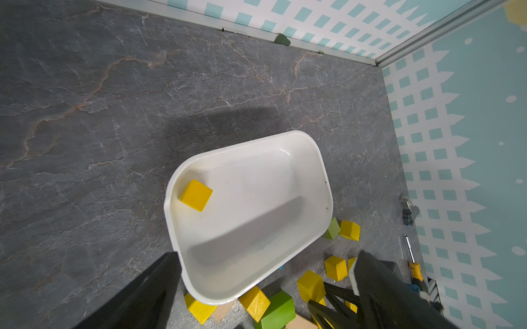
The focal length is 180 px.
The forward offset of the yellow block located at (196, 193) from the gripper's fingertips along the gripper's axis is 13.0 cm.
The lateral shift required before the jaws line up with the white tray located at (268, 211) is 0.4 cm to the right.
The side of the gripper that the yellow block located at (196, 193) is on is the left.
The remaining forward travel before the fingers are even with the white tray is 18.3 cm.
